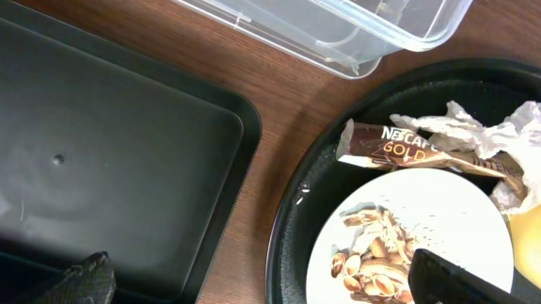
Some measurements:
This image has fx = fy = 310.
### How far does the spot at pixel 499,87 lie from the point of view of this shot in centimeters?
28.5

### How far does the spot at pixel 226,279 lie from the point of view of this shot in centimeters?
25.6

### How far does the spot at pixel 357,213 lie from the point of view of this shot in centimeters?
26.3

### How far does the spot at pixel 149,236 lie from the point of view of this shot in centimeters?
24.2

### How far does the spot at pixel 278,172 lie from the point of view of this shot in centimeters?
26.0

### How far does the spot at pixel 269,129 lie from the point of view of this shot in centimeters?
25.7

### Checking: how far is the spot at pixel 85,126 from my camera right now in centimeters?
23.2

